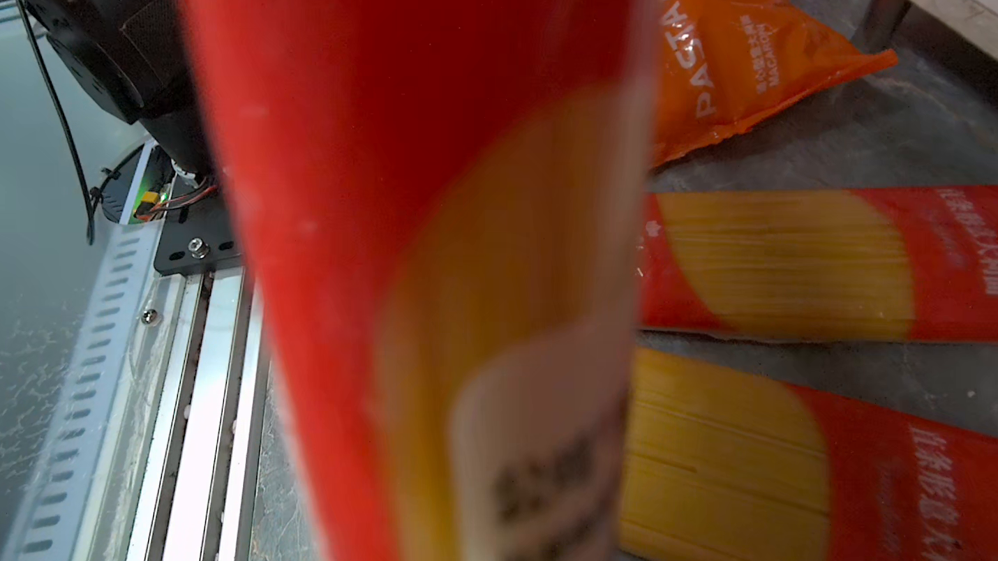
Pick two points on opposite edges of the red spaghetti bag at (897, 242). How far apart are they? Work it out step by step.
Physical size ≈ 7.8 cm
Endpoints: (897, 188), (897, 340)
Apparent size = 340 - 188 = 152 px
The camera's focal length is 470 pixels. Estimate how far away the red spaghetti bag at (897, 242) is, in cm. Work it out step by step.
Depth = focal length * physical size / apparent size = 470 * 7.8 / 152 = 24.1 cm
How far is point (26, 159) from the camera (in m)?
0.412
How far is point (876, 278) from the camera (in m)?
0.228
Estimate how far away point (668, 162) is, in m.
0.312
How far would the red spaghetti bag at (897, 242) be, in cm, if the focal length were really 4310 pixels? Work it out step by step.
Depth = focal length * physical size / apparent size = 4310 * 7.8 / 152 = 221.2 cm
